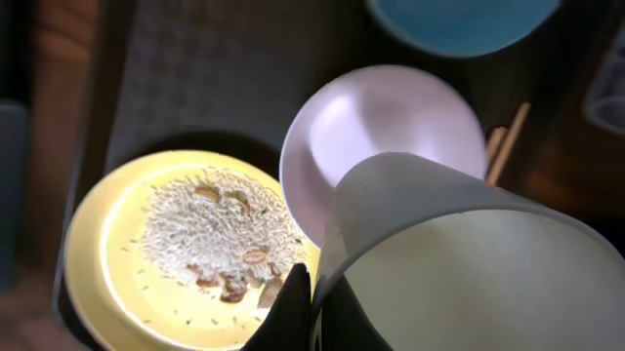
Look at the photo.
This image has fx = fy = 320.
In this photo, of the surface at [471, 146] and the small pale cup at [459, 263], the one closer to the camera is the small pale cup at [459, 263].
In this image, the depth of the surface at [21, 169] is roughly 226mm.
The distance from the camera to the surface at [471, 167] is 190mm.
